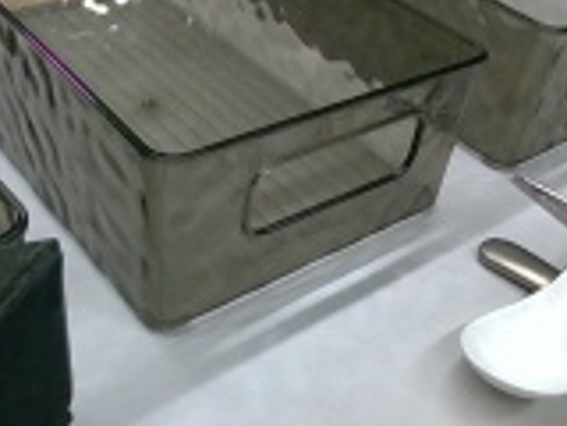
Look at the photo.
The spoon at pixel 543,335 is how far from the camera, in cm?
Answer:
27.8
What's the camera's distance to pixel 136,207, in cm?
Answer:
24.3
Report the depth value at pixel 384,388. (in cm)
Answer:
26.4
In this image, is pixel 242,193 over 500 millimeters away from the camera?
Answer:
No
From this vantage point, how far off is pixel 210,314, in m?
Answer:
0.282
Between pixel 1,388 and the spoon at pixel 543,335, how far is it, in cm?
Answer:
23.7
